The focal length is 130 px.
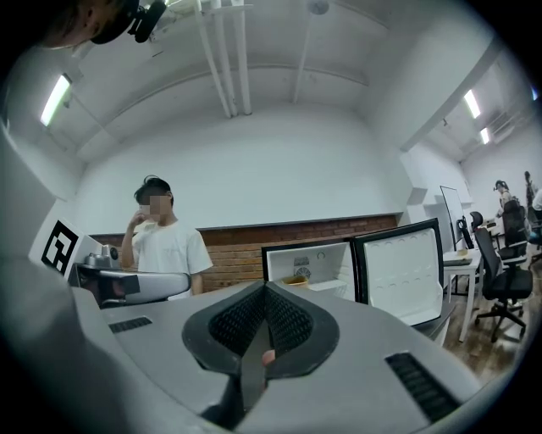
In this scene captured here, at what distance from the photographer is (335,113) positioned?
136.2 centimetres

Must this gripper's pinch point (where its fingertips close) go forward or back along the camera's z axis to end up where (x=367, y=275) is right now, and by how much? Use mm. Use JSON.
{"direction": "forward", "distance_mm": 318}

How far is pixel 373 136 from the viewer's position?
4.262 ft

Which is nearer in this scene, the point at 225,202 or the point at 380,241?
the point at 380,241

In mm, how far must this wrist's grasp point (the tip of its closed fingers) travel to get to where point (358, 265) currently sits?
545

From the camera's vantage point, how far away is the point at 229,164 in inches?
42.39

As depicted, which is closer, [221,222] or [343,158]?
[221,222]

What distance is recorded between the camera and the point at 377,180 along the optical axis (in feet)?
3.645

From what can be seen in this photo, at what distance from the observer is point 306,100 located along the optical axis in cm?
139.7

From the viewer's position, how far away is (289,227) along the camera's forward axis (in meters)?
1.093

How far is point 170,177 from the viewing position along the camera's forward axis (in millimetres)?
1042

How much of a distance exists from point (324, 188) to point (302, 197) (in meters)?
0.230

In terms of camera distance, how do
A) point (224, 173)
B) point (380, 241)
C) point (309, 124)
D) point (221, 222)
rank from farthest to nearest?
point (309, 124) → point (224, 173) → point (221, 222) → point (380, 241)

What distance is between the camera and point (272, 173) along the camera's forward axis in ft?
3.492

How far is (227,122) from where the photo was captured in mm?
1221

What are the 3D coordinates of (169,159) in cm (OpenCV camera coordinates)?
(-106.9, -61.7, 109.0)

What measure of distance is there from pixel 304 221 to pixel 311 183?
0.340 m

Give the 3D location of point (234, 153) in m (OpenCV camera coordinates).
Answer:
(-0.339, -0.611, 1.111)

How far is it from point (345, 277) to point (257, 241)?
0.714m

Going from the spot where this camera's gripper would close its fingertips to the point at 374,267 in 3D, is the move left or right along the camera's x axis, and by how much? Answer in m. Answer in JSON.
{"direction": "right", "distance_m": 0.433}

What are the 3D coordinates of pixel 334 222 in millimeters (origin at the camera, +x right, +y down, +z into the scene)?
(604, 46, 1115)

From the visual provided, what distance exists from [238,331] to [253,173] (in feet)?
3.610

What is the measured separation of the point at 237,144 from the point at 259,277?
4.068ft

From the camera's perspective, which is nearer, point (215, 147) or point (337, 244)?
point (337, 244)

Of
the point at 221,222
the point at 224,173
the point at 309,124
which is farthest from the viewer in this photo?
the point at 309,124

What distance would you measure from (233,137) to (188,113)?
96.8 cm

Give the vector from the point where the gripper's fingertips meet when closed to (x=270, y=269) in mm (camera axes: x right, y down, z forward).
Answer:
(9, 168, 411)
